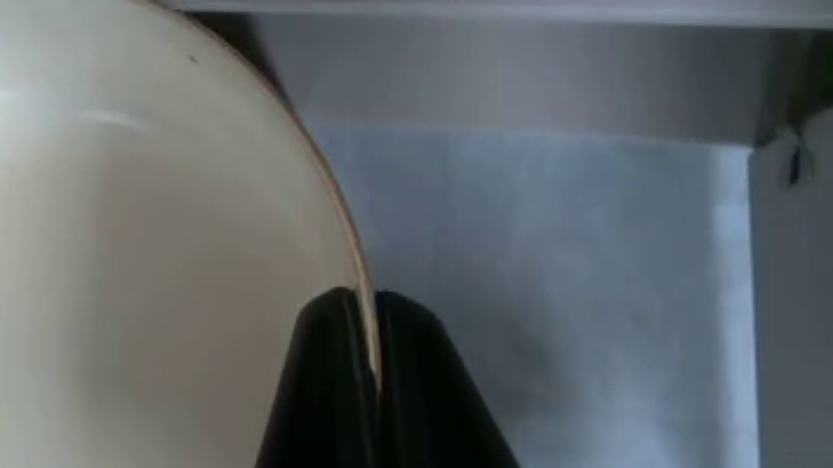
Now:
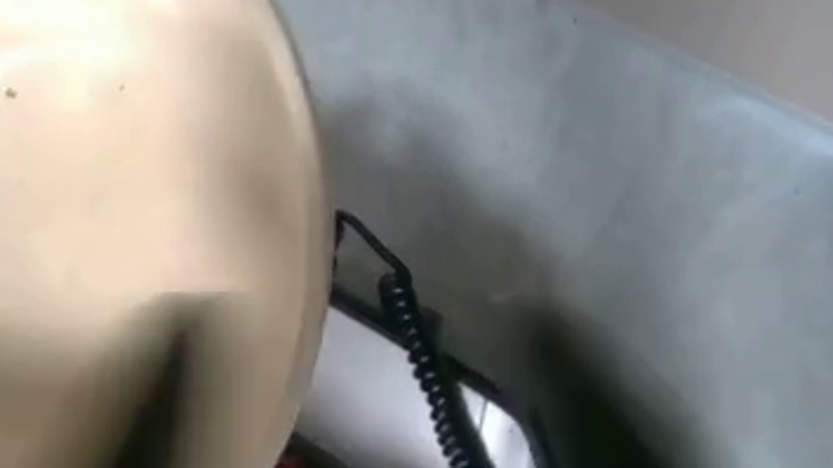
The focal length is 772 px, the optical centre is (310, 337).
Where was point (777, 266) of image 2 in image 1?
[575, 240]
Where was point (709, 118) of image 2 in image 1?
[472, 150]
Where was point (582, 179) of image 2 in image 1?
[400, 234]
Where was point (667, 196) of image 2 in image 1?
[468, 220]
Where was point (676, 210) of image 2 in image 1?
[480, 228]
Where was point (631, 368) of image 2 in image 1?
[504, 364]
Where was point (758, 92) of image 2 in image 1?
[475, 127]
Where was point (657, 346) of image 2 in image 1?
[516, 339]
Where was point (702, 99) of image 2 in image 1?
[460, 139]
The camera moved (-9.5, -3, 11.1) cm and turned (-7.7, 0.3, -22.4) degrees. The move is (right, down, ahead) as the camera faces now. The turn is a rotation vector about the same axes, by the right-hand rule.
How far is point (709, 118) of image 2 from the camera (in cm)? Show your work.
Same point in image 1: (472, 150)
Lens distortion: small
Corrected for the turn = (472, 150) rotated by (7.7, -0.3, 22.4) degrees = (555, 118)
Disparity in x = 555 - 709 = -154 px
Pixels from centre = 555 - 310 = 245 px
Depth = (focal length * move right - pixels from centre * move ahead) / disparity = (772 * (-9.5) - 245 * 11.1) / (-154) = (-7334 - 2719.5) / (-154) = -10053.5 / (-154) = 65.3 cm
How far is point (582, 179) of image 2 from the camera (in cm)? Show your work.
Same point in image 1: (400, 234)
Lens distortion: small
Corrected for the turn = (400, 234) rotated by (7.7, -0.3, 22.4) degrees = (452, 172)
Disparity in x = 452 - 582 = -130 px
Pixels from centre = 452 - 310 = 142 px
Depth = (focal length * move right - pixels from centre * move ahead) / disparity = (772 * (-9.5) - 142 * 11.1) / (-130) = (-7334 - 1576.2) / (-130) = -8910.2 / (-130) = 68.5 cm
